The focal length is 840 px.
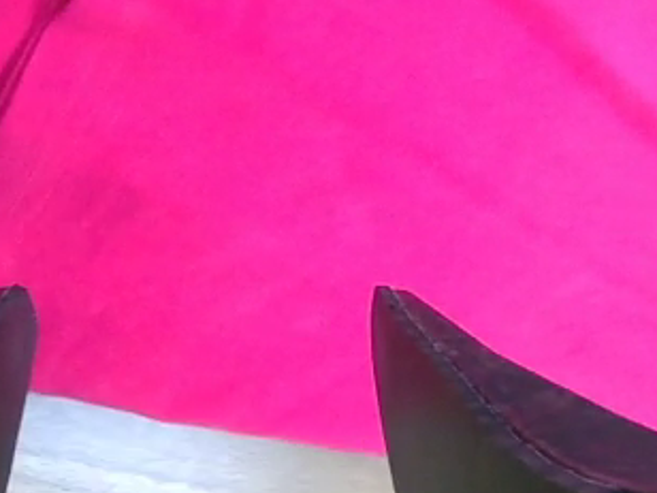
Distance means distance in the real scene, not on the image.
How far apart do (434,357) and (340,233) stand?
162mm

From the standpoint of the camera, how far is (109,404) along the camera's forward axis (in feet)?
0.785

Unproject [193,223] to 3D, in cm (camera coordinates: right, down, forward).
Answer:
(-3.9, -0.7, 23.7)

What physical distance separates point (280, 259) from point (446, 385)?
0.158 metres

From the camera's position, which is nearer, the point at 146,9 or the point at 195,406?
the point at 146,9

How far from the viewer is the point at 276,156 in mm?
249

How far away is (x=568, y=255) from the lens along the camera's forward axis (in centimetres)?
34.9

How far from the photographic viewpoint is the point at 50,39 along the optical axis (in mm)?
201

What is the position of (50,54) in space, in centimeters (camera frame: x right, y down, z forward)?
(-7.0, -4.8, 20.2)

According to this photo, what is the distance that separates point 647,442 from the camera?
8.4 centimetres

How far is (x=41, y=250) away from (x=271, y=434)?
0.346 feet

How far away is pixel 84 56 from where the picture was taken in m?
0.207

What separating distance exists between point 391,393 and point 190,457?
14.8 cm

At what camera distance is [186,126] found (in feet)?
0.752

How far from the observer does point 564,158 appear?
0.335m

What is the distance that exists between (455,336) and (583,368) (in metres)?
0.276

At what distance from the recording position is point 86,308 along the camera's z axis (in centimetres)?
22.4

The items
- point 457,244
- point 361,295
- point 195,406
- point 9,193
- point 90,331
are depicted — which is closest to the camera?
point 9,193

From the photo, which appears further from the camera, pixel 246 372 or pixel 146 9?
pixel 246 372

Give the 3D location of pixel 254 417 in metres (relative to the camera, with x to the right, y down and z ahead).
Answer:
(-0.024, 0.055, 0.270)

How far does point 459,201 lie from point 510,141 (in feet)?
0.106

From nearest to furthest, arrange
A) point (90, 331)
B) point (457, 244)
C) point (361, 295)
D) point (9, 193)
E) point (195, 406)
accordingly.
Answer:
point (9, 193) < point (90, 331) < point (195, 406) < point (361, 295) < point (457, 244)

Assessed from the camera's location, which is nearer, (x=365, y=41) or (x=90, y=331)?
(x=90, y=331)
